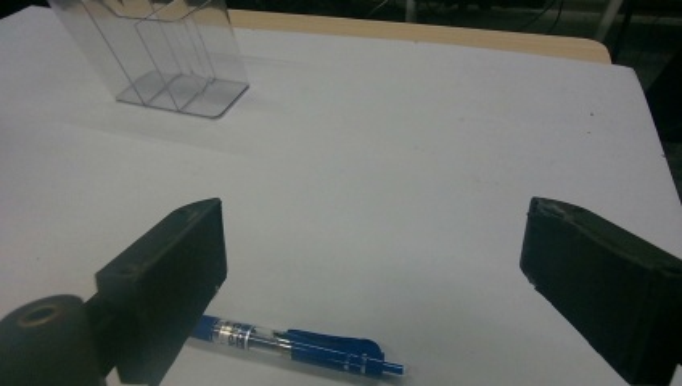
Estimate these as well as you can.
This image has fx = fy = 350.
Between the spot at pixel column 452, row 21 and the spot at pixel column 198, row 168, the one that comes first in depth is the spot at pixel column 198, row 168.
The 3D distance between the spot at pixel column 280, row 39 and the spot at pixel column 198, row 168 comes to 210 mm.
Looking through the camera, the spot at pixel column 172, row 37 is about 253 mm away.
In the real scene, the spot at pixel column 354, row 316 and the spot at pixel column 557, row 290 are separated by 117 mm, point to point.
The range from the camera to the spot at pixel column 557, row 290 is 81 mm.
